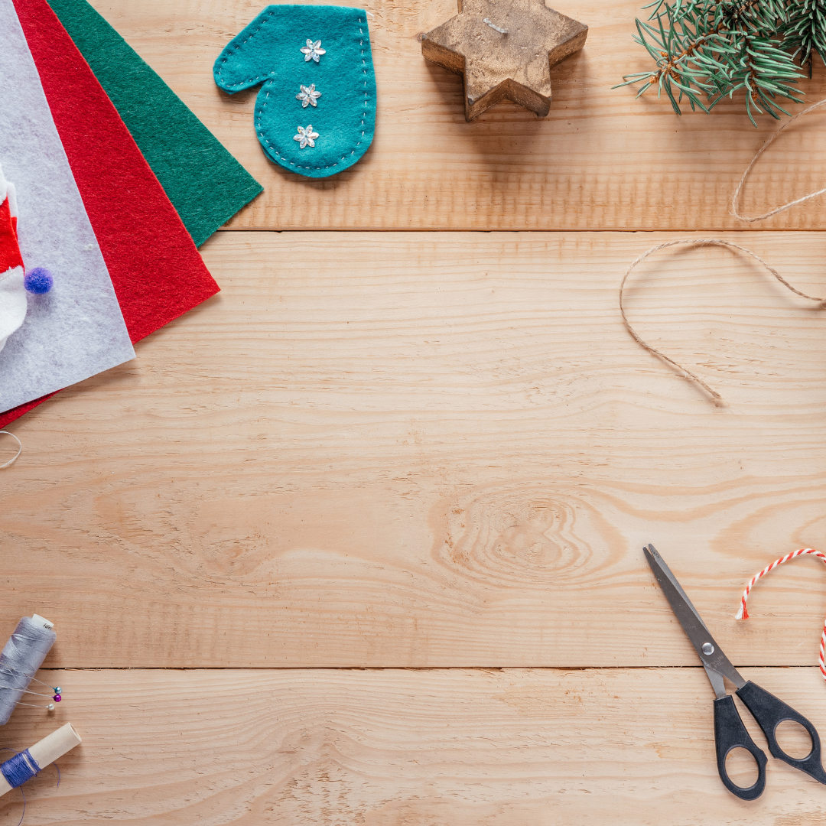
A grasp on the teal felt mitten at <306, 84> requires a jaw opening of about 86 millimeters.
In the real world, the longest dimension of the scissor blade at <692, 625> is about 94 millimeters.
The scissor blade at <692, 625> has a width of 11 millimeters.
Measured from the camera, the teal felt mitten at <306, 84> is 510 millimeters away.
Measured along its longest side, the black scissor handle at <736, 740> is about 59 millimeters.
